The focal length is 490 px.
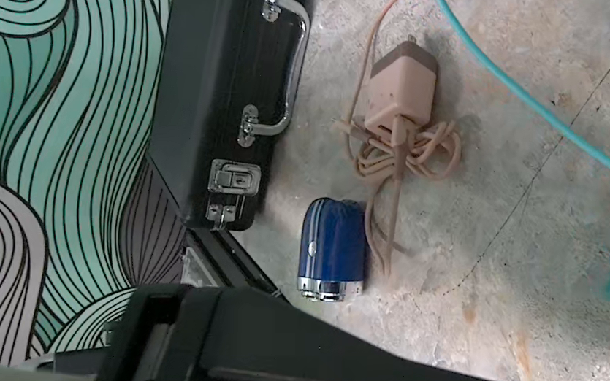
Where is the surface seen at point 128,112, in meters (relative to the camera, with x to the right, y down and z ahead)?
(-0.182, -0.082, 0.653)

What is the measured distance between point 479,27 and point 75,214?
0.53m

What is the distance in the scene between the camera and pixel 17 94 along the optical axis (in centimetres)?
61.2

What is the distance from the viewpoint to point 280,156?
495 millimetres

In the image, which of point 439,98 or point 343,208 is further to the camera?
point 343,208

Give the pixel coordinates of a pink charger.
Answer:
[402, 90]

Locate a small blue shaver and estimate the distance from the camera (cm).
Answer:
[329, 245], 35.6 cm

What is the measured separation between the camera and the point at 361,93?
0.38 metres

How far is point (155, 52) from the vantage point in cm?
64.3

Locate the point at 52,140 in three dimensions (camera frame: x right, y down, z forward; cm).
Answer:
(-24.7, -4.8, 63.7)

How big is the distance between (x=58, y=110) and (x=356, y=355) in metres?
0.58

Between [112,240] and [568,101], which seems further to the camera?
[112,240]

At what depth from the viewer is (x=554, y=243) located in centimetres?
21.9

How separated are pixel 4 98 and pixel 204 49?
242 millimetres

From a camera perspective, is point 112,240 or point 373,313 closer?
point 373,313

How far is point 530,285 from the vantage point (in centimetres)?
23.0

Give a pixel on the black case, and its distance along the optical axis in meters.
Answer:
[244,37], 0.459 meters

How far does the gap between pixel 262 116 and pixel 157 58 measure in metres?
0.22

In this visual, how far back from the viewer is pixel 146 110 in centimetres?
65.9

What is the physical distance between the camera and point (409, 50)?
30.3cm
